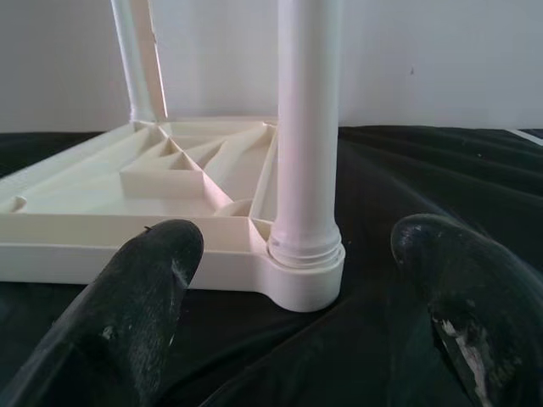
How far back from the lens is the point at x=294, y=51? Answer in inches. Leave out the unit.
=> 6.2
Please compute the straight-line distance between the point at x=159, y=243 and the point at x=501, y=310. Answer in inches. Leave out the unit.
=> 2.8
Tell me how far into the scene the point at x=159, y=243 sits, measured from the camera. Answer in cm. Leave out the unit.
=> 8.0
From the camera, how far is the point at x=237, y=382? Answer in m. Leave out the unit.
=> 0.172
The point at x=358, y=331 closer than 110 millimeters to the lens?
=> no
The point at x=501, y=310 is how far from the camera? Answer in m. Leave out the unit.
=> 0.062
